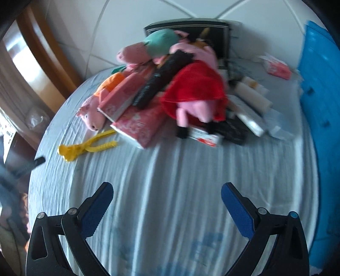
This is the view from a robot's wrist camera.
Relative to the spot at (192,165), the yellow plastic clamp toy seen at (85,146) is further back by 6.2 centimeters.
Looking through the camera, the black tube seen at (161,83) is about 22.4 centimeters away.
The estimated distance from the black tube seen at (161,83) to the yellow plastic clamp toy seen at (85,146) is 25.1 centimeters.
